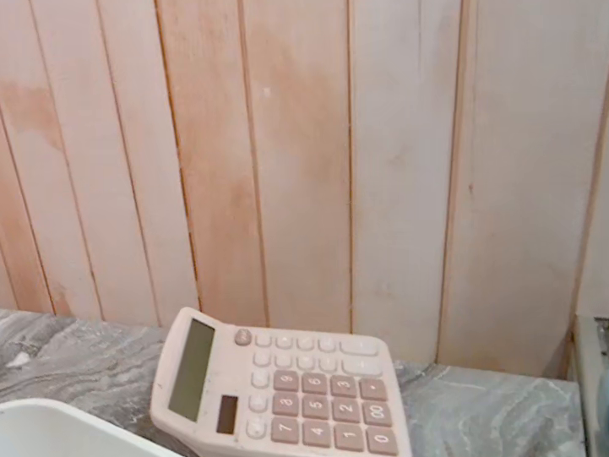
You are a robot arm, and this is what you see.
Is the point at <16, 270> nearer the camera than the point at <536, 297> is? Reply YES or NO.
=> NO.
Say the depth of the point at <111, 247>.
=> The camera is 53.4 cm from the point at <111, 247>.
The point at <520, 89> or the point at <49, 300>, farther from camera?
=> Farther: the point at <49, 300>
What's the distance from my viewpoint to the point at <115, 372>?
=> 41.1 cm, roughly.
Measure how far the point at <111, 247> and the point at <16, 270> are from each other.
=> They're about 14.0 cm apart.
Tell me how far into the scene the point at <269, 352> sits, measured from the camera.
=> About 38.3 cm.
